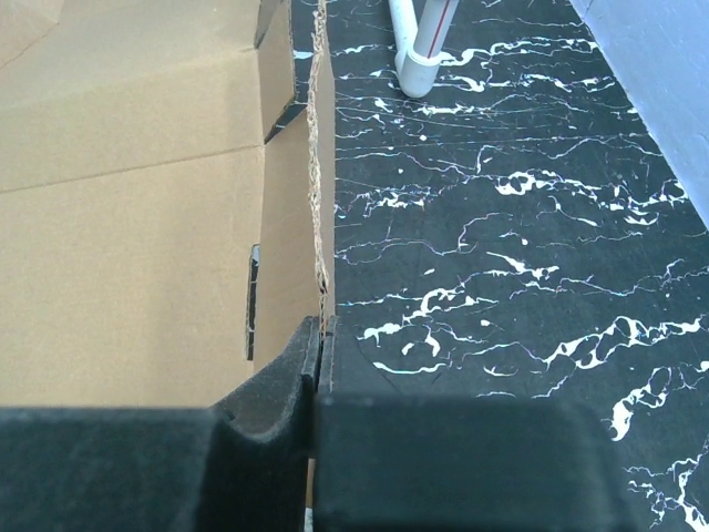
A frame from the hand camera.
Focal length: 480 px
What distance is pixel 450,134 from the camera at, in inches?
18.4 in
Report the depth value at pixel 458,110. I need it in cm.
48.5 cm
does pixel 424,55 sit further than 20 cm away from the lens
yes
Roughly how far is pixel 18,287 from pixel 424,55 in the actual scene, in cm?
36.4 cm
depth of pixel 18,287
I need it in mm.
280 mm
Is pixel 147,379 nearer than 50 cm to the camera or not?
yes
